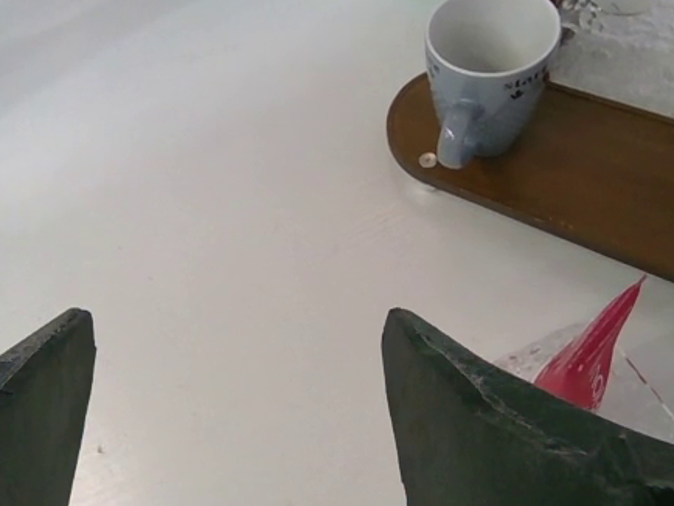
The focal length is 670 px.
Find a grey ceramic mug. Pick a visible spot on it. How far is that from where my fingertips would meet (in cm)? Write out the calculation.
Where the fingertips would meet: pixel (239, 323), depth ≈ 14.9 cm
Grey ceramic mug: pixel (494, 25), depth ≈ 37.9 cm
Forward = object depth - fingertip depth = 37.9 - 14.9 = 23.0 cm
Right of the fingertips ≈ 14.3 cm
Down from the fingertips ≈ -14.3 cm
Straight-line distance = √(forward² + right² + down²) = √(23.0² + 14.3² + (-14.3)²) = 30.6 cm
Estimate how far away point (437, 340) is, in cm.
11.8
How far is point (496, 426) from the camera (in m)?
0.085
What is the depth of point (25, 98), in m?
0.586
